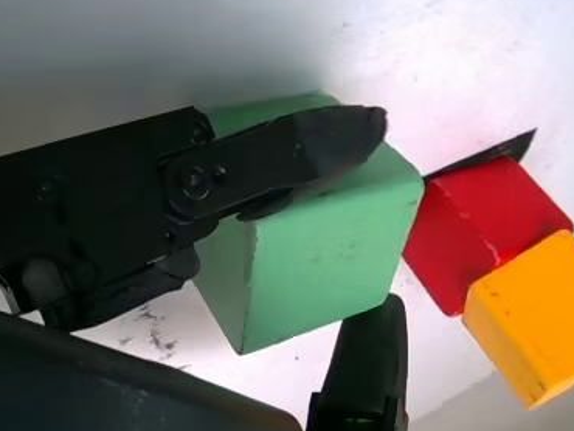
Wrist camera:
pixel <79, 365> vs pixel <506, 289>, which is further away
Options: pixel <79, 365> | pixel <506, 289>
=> pixel <506, 289>
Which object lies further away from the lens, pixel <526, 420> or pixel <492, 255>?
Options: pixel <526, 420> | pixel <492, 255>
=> pixel <526, 420>
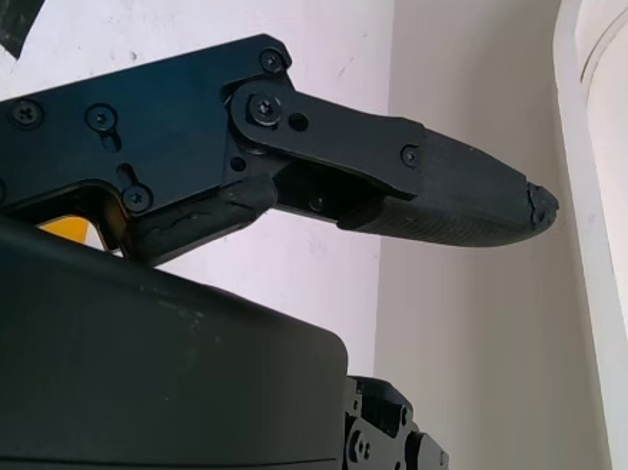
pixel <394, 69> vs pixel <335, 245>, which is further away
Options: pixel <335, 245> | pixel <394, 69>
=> pixel <394, 69>
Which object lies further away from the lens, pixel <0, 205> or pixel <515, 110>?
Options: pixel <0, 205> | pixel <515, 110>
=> pixel <515, 110>
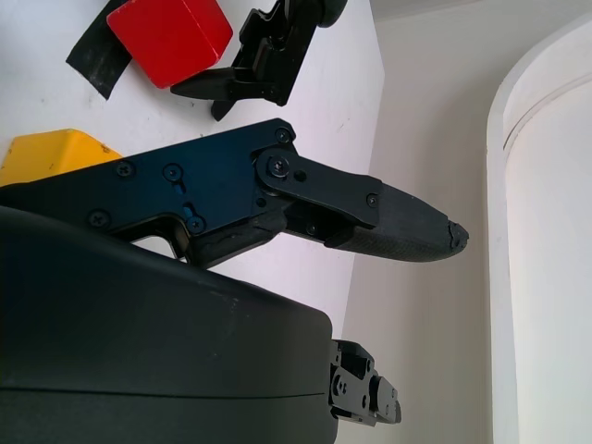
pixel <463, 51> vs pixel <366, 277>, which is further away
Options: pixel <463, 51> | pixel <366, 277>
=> pixel <463, 51>
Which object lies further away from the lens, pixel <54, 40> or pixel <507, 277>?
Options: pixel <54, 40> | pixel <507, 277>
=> pixel <507, 277>
